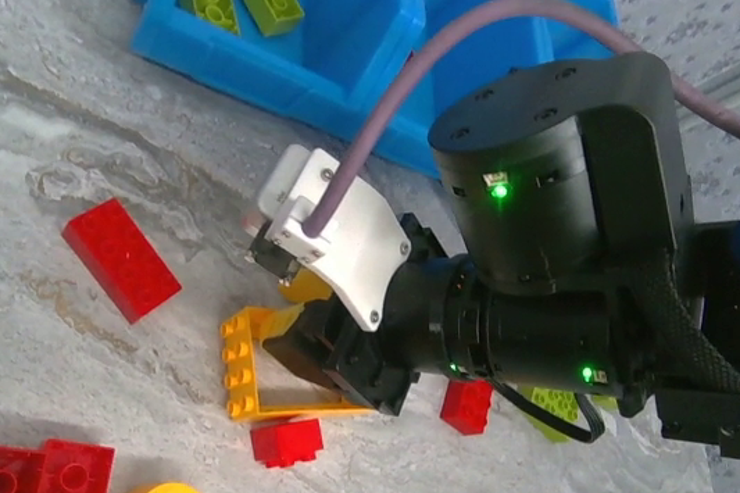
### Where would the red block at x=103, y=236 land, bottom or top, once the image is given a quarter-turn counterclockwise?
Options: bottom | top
bottom

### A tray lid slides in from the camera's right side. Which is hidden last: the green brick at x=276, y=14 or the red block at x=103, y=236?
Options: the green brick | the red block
the red block

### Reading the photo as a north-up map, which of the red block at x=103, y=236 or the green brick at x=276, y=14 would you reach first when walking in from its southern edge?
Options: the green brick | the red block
the red block

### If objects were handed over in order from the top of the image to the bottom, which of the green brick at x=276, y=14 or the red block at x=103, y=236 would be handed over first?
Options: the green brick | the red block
the green brick

